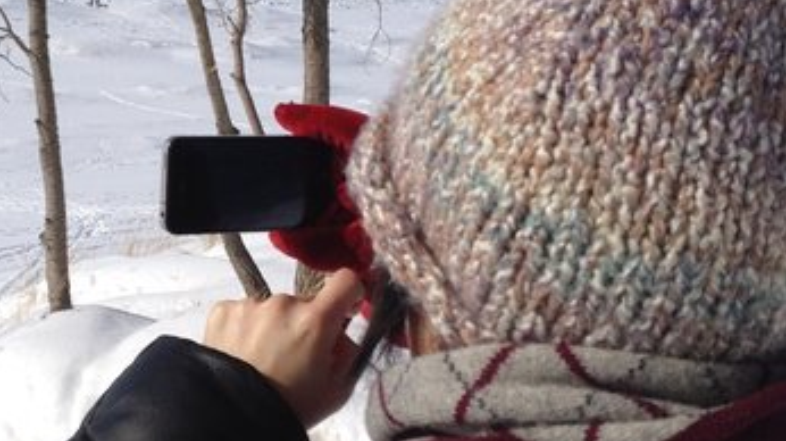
Question: Quick one: depth of the black smartphone seen at (244, 182)? [feet] Roughly is fine. Just the number.
Answer: 4

Question: distance camera the red knit glove seen at (341, 210)
[feet] Roughly is fine. Just the number.
Answer: 4

Question: Does the black smartphone seen at (244, 182) fit in 0.4 ft of space side to side?
Answer: Yes.

